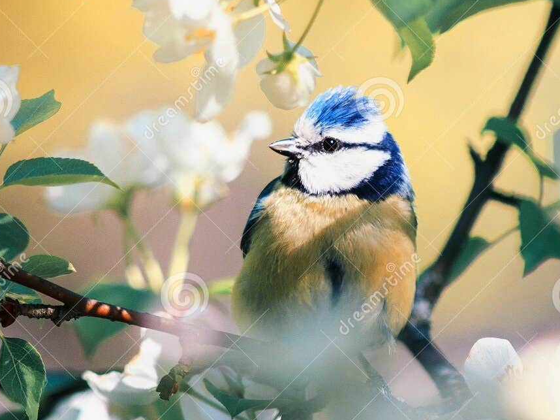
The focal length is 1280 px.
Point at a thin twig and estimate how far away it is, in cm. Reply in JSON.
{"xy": [468, 223], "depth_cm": 41.8}
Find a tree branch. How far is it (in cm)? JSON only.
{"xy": [29, 281], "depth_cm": 34.2}
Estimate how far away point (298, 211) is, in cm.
52.6
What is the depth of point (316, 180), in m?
0.526
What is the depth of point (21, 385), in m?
0.348
